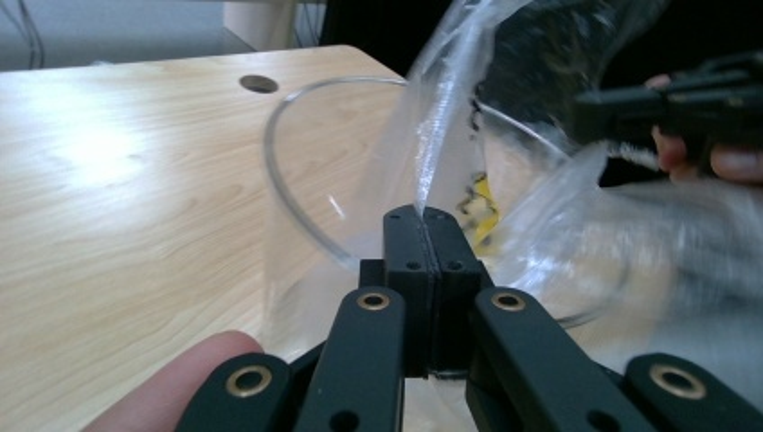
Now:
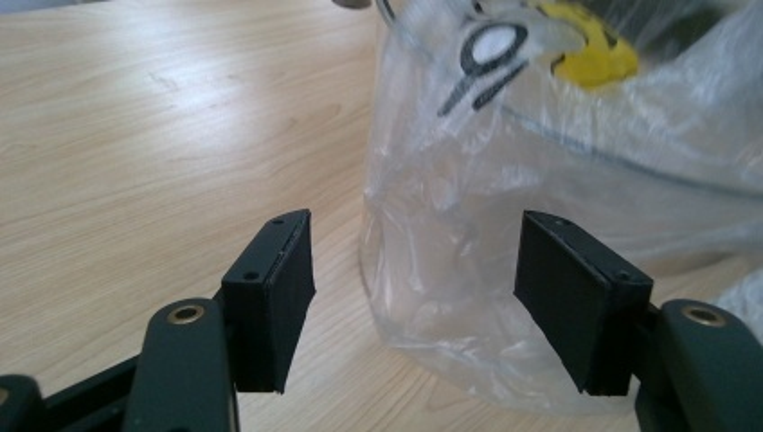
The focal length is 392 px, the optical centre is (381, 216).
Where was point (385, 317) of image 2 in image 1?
hidden
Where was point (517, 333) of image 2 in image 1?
hidden
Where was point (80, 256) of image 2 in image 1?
out of view
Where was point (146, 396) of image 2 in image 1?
on the gripper
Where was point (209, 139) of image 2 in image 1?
[103, 220]
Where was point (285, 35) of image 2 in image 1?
[191, 115]
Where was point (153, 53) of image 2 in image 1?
[46, 129]
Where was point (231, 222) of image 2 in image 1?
[120, 306]
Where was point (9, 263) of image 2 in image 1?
out of view
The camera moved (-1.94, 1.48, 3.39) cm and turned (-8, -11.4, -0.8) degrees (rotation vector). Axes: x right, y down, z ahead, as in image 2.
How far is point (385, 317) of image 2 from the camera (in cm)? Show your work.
Same point in image 1: hidden, so can't triangulate
Depth ≈ 22.2 cm
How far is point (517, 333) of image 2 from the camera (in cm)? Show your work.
Same point in image 1: hidden, so can't triangulate
Depth ≈ 21.7 cm
